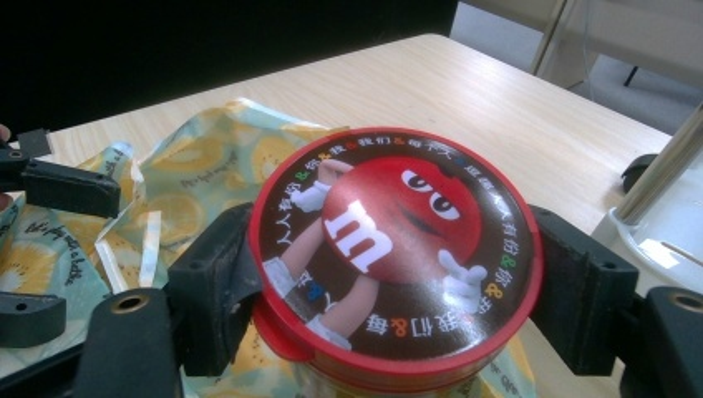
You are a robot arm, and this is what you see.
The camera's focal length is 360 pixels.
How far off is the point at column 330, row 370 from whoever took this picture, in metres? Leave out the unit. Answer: 0.068
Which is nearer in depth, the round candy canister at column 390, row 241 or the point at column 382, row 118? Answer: round candy canister at column 390, row 241
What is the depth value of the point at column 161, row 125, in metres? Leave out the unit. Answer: 0.351
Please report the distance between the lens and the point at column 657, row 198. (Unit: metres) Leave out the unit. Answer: 0.175
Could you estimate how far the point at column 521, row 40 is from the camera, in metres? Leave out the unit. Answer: 2.219
